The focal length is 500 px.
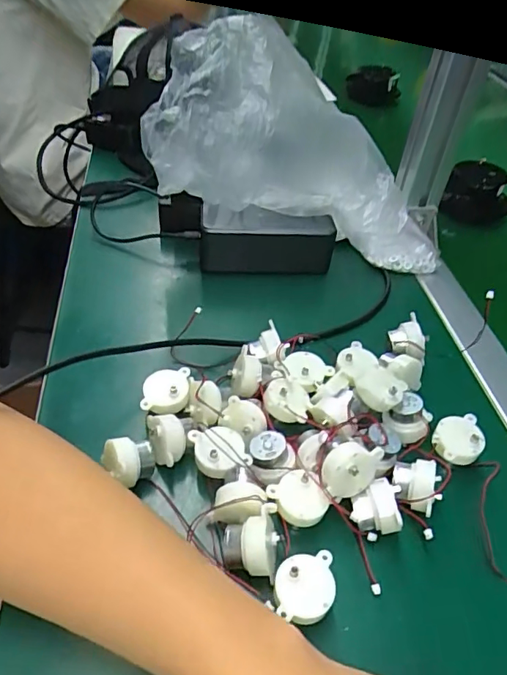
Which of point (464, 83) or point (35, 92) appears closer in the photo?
point (464, 83)

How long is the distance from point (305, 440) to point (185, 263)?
256 mm

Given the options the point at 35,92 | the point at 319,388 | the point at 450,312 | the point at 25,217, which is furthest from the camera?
the point at 25,217

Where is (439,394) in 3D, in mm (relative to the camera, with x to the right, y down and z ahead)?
(141, 44, 383)

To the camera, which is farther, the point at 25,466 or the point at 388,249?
the point at 388,249

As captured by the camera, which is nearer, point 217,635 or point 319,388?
point 217,635

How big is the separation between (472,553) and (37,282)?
51.25 inches

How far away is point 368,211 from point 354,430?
238mm

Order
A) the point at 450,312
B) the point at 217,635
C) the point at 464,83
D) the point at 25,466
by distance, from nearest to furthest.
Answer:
the point at 217,635 < the point at 25,466 < the point at 464,83 < the point at 450,312

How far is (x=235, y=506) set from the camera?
0.966ft

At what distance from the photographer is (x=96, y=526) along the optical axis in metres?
0.258

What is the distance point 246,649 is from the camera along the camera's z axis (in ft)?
0.719

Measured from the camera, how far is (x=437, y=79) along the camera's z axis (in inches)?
18.43

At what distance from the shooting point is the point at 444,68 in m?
0.454

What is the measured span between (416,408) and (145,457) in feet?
0.620

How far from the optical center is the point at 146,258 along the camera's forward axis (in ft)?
1.724

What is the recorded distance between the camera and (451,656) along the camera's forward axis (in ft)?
0.906

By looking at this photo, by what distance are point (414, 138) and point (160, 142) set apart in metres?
0.278

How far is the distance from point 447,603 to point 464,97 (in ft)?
1.439

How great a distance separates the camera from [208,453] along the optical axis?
0.317 m

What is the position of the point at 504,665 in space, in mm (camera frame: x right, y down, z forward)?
(136, 178, 273)

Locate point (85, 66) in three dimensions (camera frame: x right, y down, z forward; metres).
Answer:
(-0.274, -0.442, 0.819)

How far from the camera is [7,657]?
25.6 centimetres
